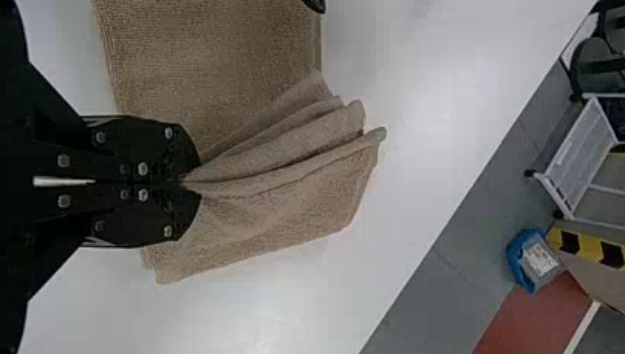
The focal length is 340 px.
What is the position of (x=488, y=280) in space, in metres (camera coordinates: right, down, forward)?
(0.938, 0.554, 1.776)

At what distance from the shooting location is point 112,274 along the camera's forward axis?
286 mm

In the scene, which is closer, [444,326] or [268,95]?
[268,95]

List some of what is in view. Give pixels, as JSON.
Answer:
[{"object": "towel", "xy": [276, 181]}]

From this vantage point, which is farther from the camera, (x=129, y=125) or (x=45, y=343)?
(x=45, y=343)

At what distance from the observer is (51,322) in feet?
0.895

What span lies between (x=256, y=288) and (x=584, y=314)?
2835 mm

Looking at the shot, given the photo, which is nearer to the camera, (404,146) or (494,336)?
(404,146)

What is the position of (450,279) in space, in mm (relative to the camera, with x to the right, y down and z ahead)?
(684, 505, 1647)

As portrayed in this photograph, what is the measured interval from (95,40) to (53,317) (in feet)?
0.739

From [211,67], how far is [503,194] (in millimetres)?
1808

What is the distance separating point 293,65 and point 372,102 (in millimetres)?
103

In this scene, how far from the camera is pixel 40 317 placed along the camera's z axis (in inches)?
10.60

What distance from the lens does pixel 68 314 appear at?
0.277 metres

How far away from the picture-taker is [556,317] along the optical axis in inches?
83.72

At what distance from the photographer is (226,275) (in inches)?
12.88

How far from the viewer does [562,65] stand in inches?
70.20

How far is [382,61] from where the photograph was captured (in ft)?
1.197
